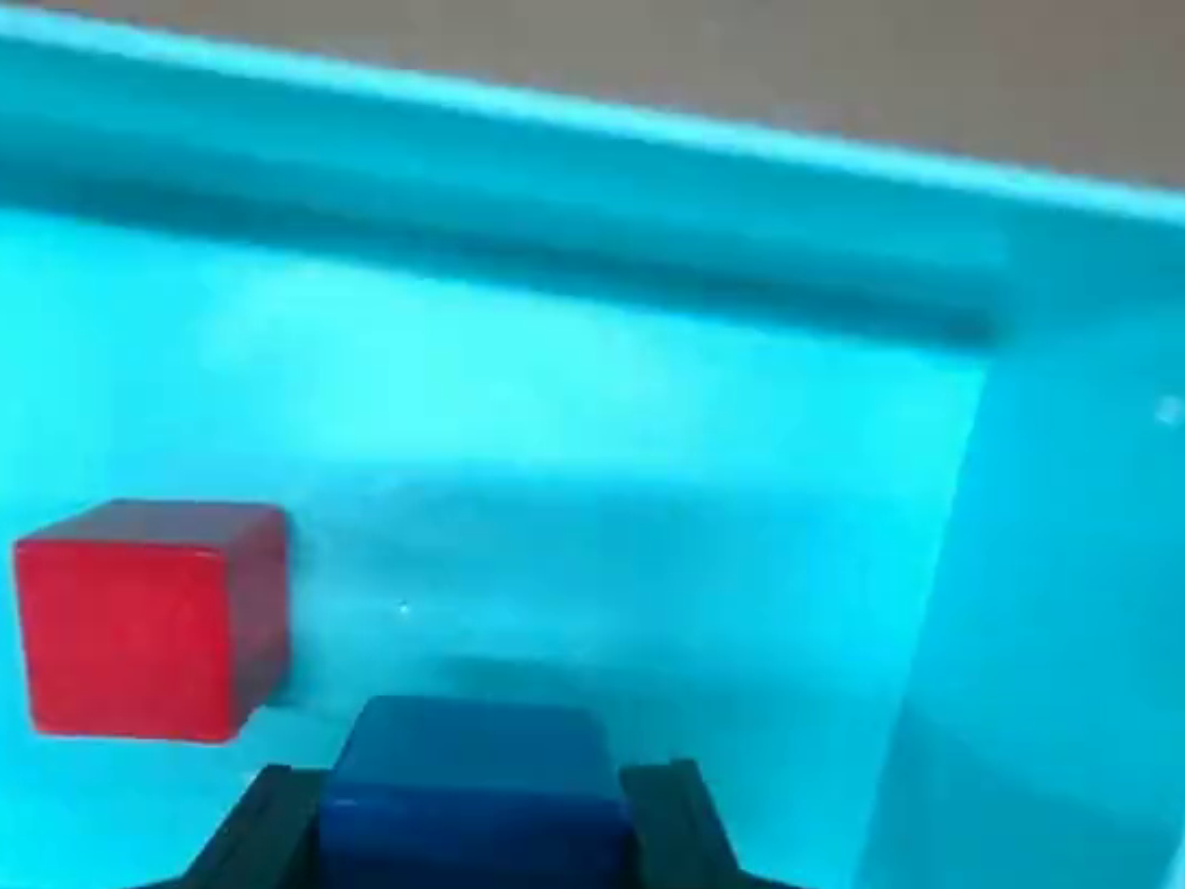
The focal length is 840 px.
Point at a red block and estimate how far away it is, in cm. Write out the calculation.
Location: (148, 622)
Opposite edges: (18, 621), (288, 621)
Span in pixels = 288 - 18 = 270 px
Actual span ≈ 6.5 cm
Distance = focal length · actual span / span in pixels = 840 · 6.5 / 270 = 20.2 cm
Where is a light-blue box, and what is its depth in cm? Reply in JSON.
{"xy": [572, 394], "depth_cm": 23.0}
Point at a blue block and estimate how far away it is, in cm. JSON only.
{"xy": [468, 872], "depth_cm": 12.3}
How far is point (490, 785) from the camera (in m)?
0.123
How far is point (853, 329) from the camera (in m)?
0.226
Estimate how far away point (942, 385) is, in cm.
23.0
